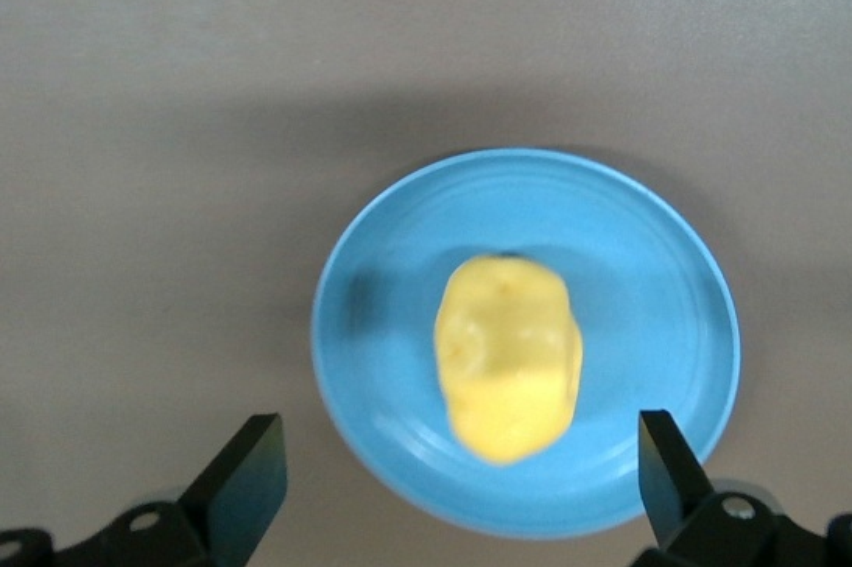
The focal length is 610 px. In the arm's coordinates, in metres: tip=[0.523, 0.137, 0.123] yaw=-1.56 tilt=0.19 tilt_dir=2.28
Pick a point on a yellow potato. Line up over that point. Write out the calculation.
Yellow potato: pixel (508, 354)
Where the gripper would land: (501, 312)
Error right in the picture: about 0.003 m
Error up in the picture: about -0.015 m
Picture right, in the arm's axes = (cos(yaw), sin(yaw)) = (cos(-1.56), sin(-1.56)) = (0.011, -1.000)
Picture up, in the arm's axes = (-sin(yaw), cos(yaw)) = (1.000, 0.011)
Move = error right * picture right + error up * picture up = 0.003 * (0.011, -1.000) + (-0.015) * (1.000, 0.011) = (-0.015, -0.003) m
Target = tip + move = (0.523, 0.137) + (-0.015, -0.003) = (0.508, 0.134) m
Length of the move = sqrt((-0.015)^2 + (-0.003)^2) = 0.015 m
Already lined up (within 0.02 m)? 0.015 < 0.02, so yes
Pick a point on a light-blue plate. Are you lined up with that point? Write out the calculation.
Light-blue plate: pixel (662, 284)
Where the gripper would land: (501, 312)
Error right in the picture: about 0.067 m
Error up in the picture: about -0.001 m
Picture right, in the arm's axes = (cos(yaw), sin(yaw)) = (cos(-1.56), sin(-1.56)) = (0.011, -1.000)
Picture up, in the arm's axes = (-sin(yaw), cos(yaw)) = (1.000, 0.011)
Move = error right * picture right + error up * picture up = 0.067 * (0.011, -1.000) + (-0.001) * (1.000, 0.011) = (0.000, -0.067) m
Target = tip + move = (0.523, 0.137) + (0.000, -0.067) = (0.523, 0.070) m
Length of the move = sqrt(0.000^2 + (-0.067)^2) = 0.067 m
Lined up (within 0.02 m)? 0.067 >= 0.02, so no
